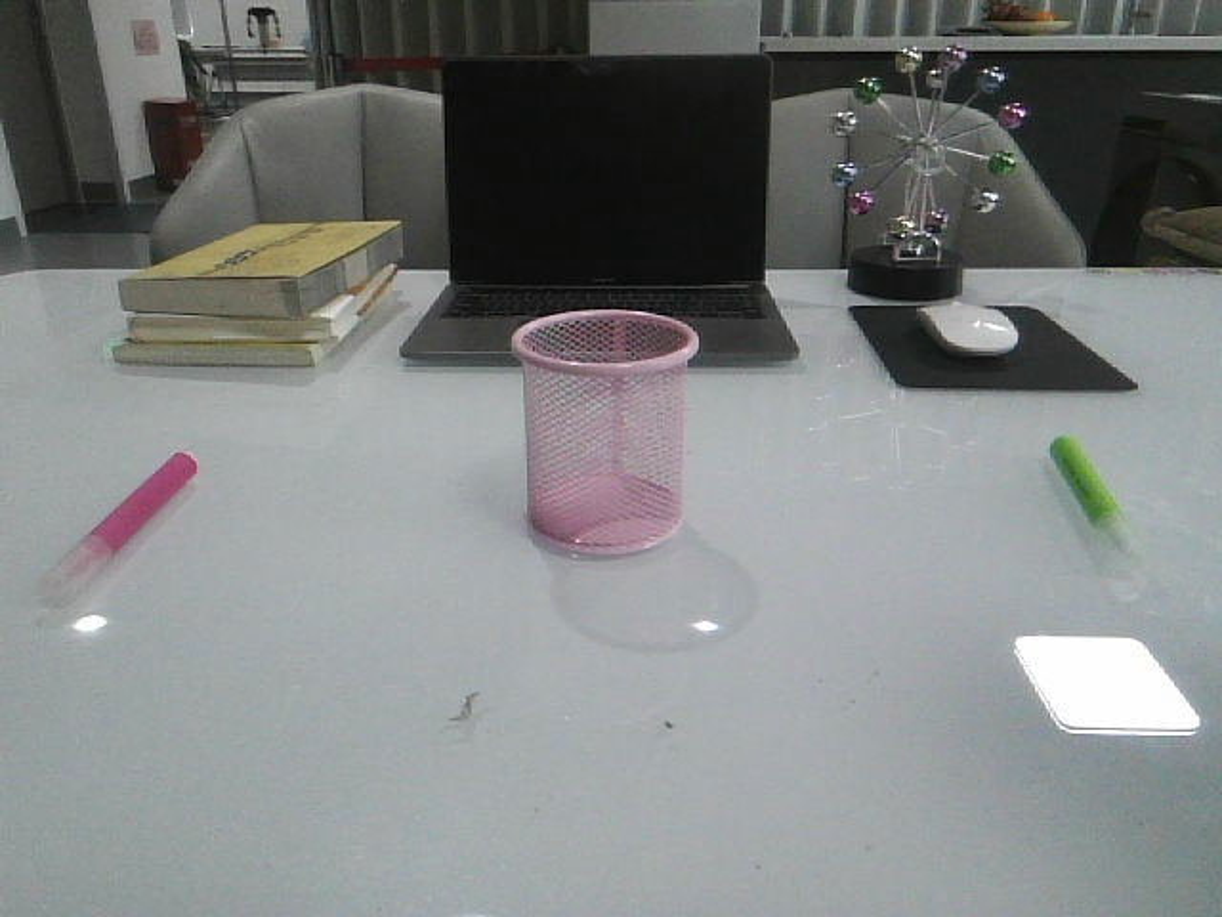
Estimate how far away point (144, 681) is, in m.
0.374
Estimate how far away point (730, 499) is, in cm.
51.5
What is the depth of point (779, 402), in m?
0.646
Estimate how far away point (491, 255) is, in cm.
89.3
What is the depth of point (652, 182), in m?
0.873
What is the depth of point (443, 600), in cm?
42.7
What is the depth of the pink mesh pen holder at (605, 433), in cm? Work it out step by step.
Physical size ≈ 13.0 cm
Edges: (605, 310), (605, 556)
Size in the image = 556 − 310 = 246 px
Focal length ≈ 940 px
Depth = focal length × physical size / size in the image = 940 × 13.0 / 246 = 49.7 cm
